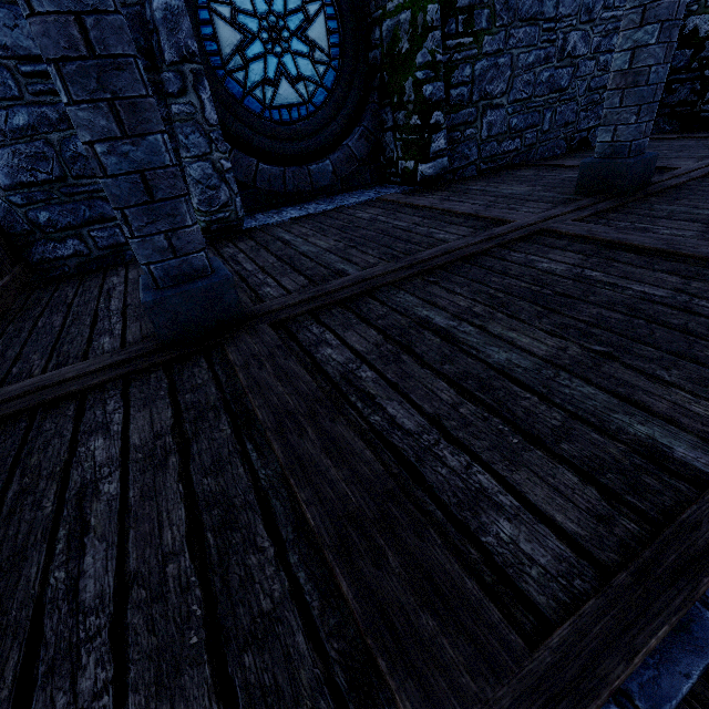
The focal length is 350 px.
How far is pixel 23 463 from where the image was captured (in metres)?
1.58

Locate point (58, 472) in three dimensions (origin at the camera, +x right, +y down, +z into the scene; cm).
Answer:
(-126, 50, 151)

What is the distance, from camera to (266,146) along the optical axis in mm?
5410

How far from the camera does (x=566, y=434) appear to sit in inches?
52.4

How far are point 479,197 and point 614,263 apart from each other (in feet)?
8.63

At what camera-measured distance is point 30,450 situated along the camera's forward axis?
1.65m

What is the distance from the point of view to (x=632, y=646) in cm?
79

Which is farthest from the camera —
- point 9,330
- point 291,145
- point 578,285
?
point 291,145

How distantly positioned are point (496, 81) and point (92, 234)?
20.6ft

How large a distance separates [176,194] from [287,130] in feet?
14.4

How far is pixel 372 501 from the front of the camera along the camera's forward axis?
117cm

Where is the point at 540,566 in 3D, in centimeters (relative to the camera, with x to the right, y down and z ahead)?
(51, 58, 97)

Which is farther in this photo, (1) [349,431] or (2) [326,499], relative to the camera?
(1) [349,431]

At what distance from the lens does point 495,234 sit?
3.25 m

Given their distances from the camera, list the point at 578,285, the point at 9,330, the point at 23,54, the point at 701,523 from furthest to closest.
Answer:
the point at 23,54 > the point at 9,330 > the point at 578,285 > the point at 701,523

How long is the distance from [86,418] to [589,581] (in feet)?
7.14

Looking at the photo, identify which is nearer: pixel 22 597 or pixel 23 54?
pixel 22 597

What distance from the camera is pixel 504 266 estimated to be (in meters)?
2.73

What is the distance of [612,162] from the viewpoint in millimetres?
3775

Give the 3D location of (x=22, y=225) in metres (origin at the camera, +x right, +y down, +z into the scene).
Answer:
(-3.51, -1.36, 3.75)

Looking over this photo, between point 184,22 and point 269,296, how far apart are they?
3.07 meters

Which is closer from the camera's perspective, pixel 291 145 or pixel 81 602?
pixel 81 602

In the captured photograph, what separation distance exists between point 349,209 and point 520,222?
2.51m
